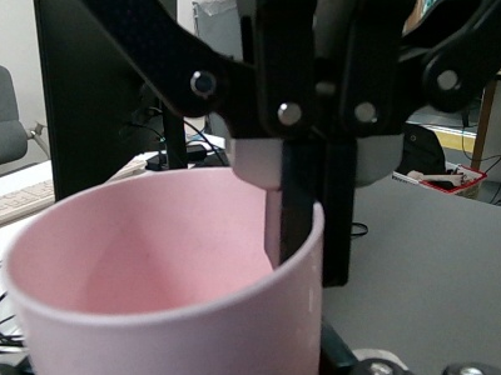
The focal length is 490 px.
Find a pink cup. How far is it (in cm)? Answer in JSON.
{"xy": [170, 343], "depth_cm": 7.7}
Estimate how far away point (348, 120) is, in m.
0.109
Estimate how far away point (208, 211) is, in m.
0.134
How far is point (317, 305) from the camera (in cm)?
10.0
